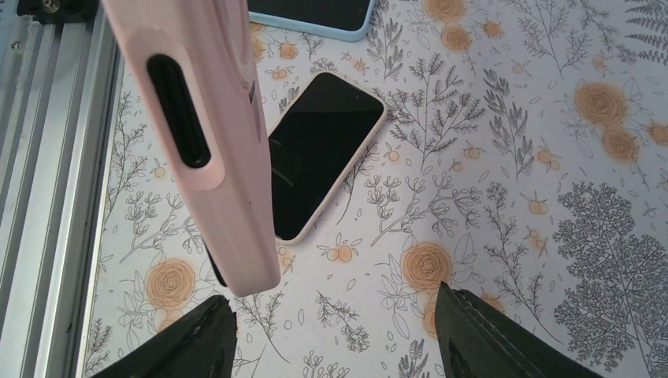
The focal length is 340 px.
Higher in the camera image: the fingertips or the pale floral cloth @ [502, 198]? the pale floral cloth @ [502, 198]
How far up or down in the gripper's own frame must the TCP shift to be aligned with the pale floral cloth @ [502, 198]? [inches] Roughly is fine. down by 2 inches
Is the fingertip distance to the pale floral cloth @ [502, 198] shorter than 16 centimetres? no
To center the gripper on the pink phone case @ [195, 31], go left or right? left
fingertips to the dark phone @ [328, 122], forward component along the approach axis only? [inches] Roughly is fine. 8 inches
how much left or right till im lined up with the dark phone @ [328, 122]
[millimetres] left by 14 millimetres
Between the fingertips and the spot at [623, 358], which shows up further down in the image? the spot at [623, 358]
